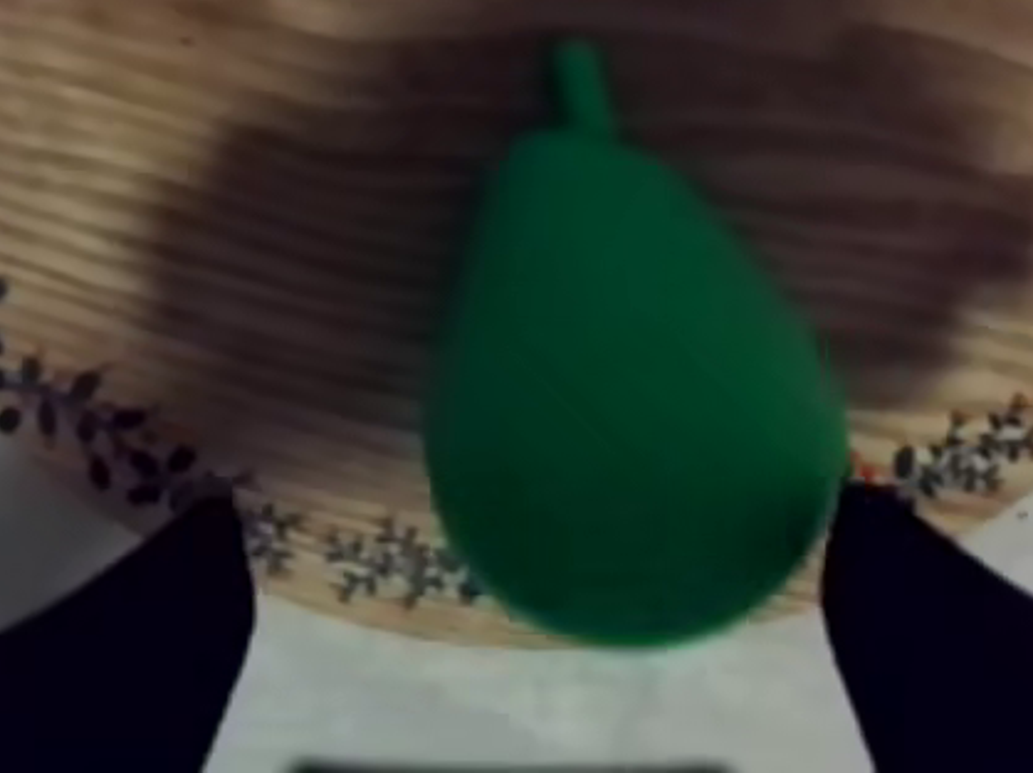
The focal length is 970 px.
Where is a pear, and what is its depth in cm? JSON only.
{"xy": [621, 388], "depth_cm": 12.6}
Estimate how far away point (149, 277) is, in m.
0.162
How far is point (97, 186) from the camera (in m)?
0.155
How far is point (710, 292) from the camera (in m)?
0.130
